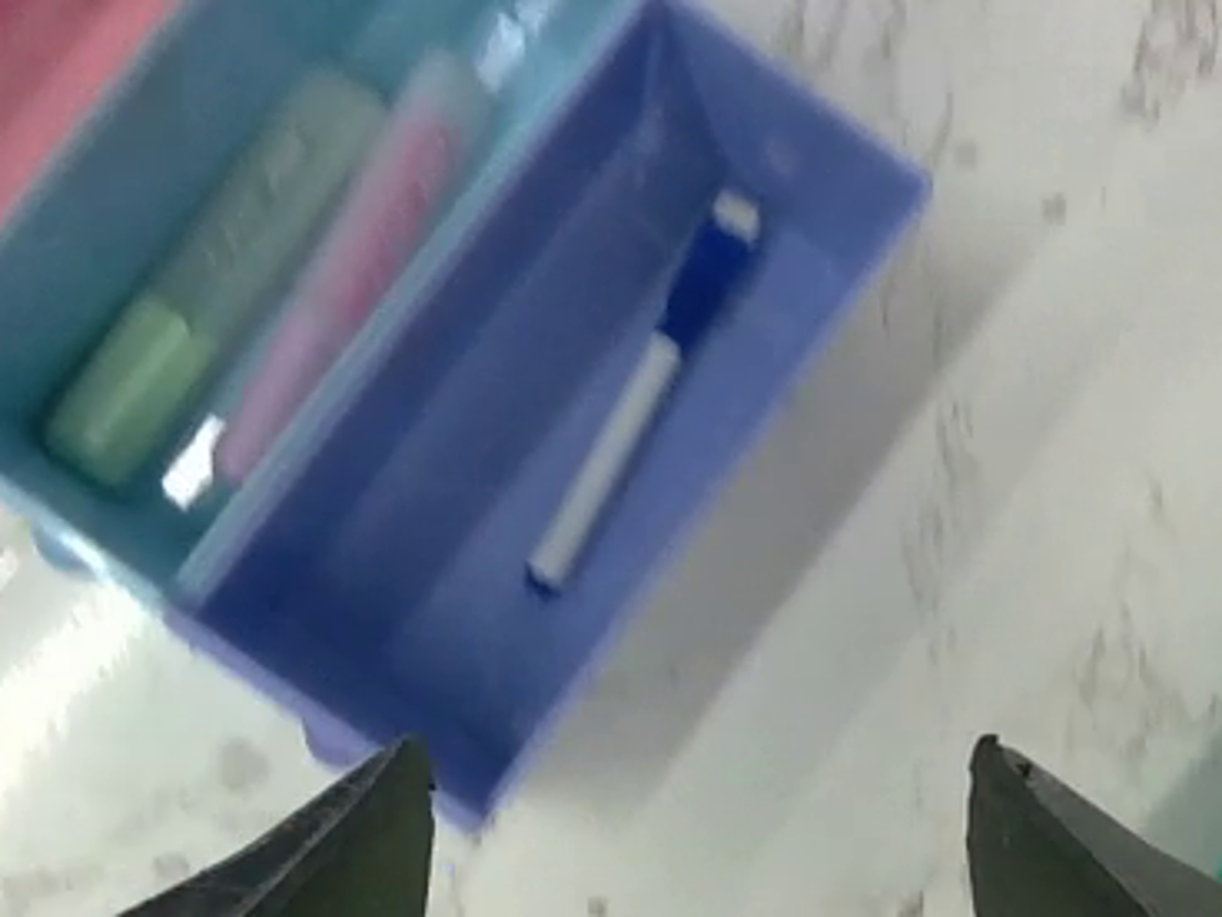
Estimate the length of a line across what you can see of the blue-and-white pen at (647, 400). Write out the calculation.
True size ≈ 11.0 cm
Edge pixels: (550, 590), (750, 199)
Apparent size = √((750 - 550)² + (590 - 199)²) = 439 px
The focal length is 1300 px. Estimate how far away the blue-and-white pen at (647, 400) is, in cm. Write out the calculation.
Distance from the camera = focal length · true size / apparent size = 1300 · 11.0 / 439 = 32.6 cm
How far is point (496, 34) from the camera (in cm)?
33.5
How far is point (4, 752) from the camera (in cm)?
32.3
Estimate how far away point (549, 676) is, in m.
0.33
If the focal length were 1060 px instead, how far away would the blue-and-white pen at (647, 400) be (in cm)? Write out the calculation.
Distance from the camera = focal length · true size / apparent size = 1060 · 11.0 / 439 = 26.6 cm
